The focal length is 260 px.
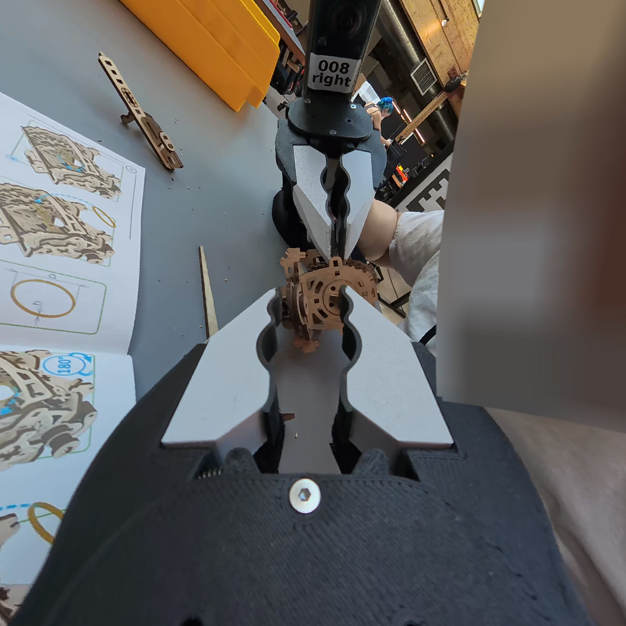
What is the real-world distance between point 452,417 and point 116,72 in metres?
0.307

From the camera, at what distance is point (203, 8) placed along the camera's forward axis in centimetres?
31.6

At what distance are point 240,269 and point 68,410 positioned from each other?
5.78 inches

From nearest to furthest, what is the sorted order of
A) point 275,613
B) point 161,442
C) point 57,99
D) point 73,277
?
point 275,613, point 161,442, point 73,277, point 57,99

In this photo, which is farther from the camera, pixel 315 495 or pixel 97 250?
pixel 97 250

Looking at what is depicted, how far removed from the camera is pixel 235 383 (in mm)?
78

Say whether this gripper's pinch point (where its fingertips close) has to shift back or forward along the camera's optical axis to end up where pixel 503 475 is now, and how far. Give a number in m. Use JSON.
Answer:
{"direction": "back", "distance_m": 0.096}

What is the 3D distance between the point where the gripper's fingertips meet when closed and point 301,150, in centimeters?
12.5

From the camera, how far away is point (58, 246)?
0.398 feet

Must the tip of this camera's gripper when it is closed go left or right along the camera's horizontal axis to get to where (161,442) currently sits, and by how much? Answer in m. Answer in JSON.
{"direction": "left", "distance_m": 0.036}

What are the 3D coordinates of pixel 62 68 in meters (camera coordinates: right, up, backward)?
(-0.182, 0.177, -0.191)

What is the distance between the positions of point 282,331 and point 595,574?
269mm

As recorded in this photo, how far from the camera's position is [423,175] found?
2.756 ft

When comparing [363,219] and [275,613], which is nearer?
[275,613]

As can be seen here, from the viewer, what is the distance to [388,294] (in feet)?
10.030

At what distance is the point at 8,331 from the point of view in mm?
97

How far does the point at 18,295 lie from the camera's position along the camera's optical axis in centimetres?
10.1

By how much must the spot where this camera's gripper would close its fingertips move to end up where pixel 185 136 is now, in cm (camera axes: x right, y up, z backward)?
(-12.7, 16.3, -11.1)

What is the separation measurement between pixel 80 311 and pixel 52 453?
0.059 metres

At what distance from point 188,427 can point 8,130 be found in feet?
0.631

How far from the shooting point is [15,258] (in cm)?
10.6

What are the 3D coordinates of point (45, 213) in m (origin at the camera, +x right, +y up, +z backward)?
(-0.129, 0.048, -0.126)

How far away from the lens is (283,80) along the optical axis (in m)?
2.382

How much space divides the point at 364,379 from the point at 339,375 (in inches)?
6.53

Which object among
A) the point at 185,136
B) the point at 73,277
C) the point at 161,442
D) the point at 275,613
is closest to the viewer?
the point at 275,613

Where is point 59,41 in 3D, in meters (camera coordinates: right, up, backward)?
(-0.196, 0.209, -0.203)

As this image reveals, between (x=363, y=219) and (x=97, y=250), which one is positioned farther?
(x=363, y=219)
